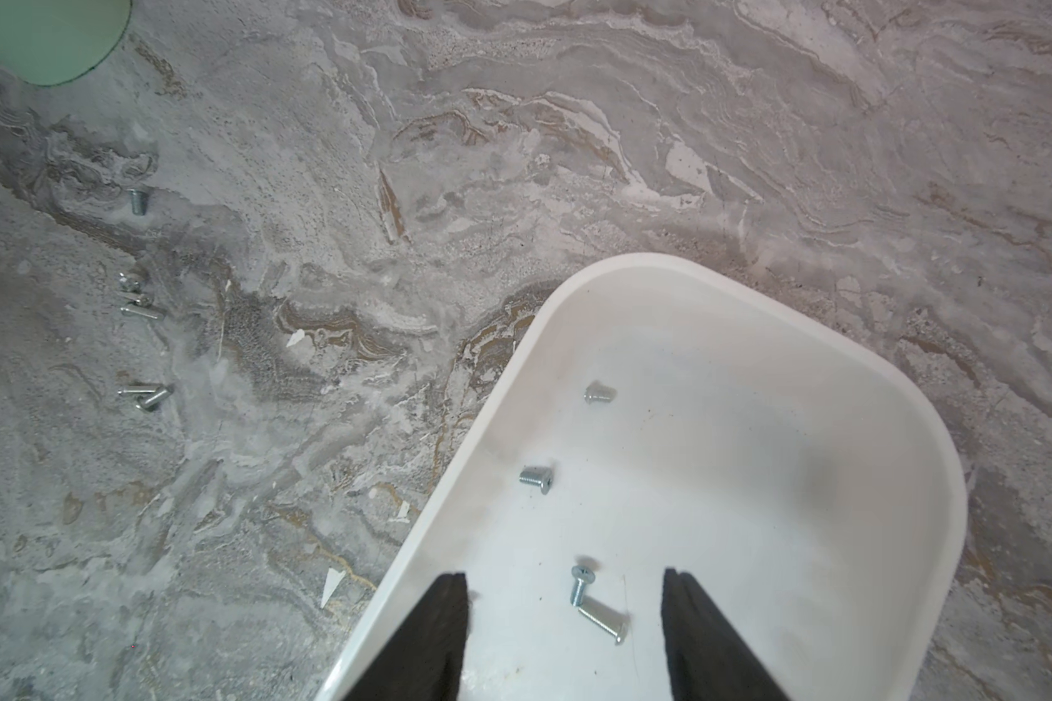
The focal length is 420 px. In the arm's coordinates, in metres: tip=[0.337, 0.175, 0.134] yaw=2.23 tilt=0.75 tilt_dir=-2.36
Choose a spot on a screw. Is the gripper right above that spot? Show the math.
Screw: pixel (581, 573)
Where the gripper would land: (596, 533)
Offset right in the picture ≈ -0.007 m
Offset up in the picture ≈ -0.017 m
Picture right, in the arm's axes = (cos(yaw), sin(yaw)) = (cos(2.23), sin(2.23)) = (-0.612, 0.790)
Picture up, in the arm's axes = (-sin(yaw), cos(yaw)) = (-0.790, -0.612)
Move = offset right · picture right + offset up · picture up = -0.007 · (-0.612, 0.790) + (-0.017) · (-0.790, -0.612) = (0.018, 0.005) m
Target = tip + move = (0.337, 0.175) + (0.018, 0.005) = (0.355, 0.180) m
Distance to move = √(0.018² + 0.005²) = 0.019 m
Lined up (within 0.02 m)? 0.019 < 0.02, so yes
